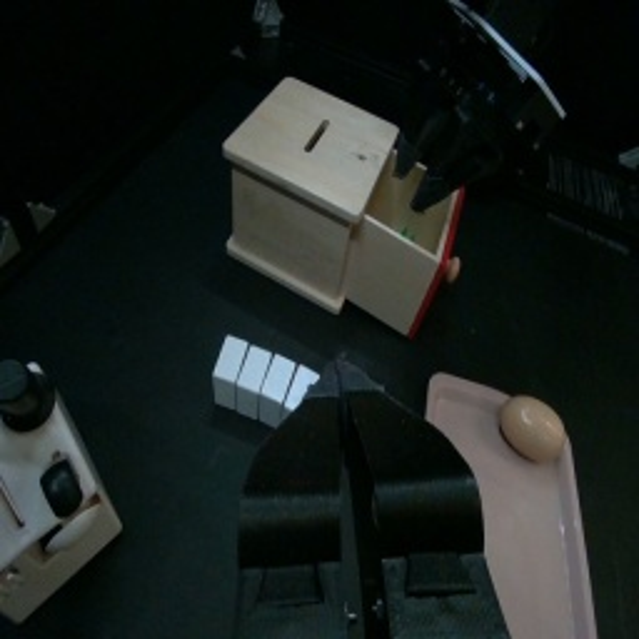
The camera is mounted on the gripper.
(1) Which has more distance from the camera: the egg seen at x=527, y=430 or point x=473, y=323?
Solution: point x=473, y=323
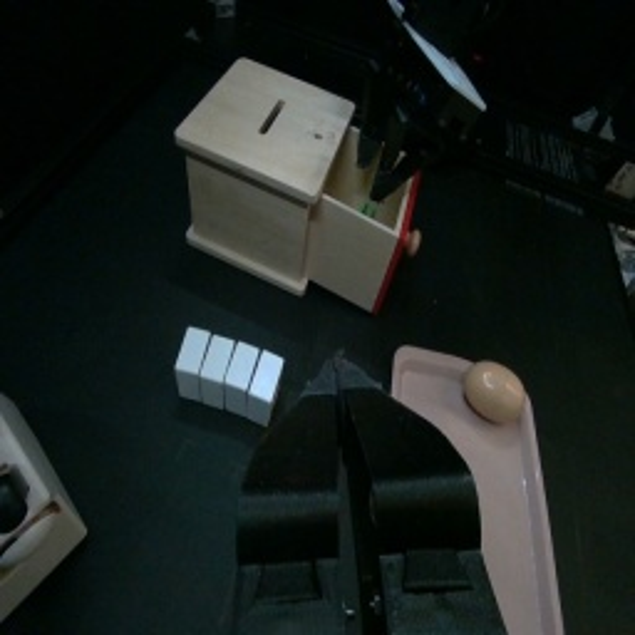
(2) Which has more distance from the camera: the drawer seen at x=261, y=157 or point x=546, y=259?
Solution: point x=546, y=259
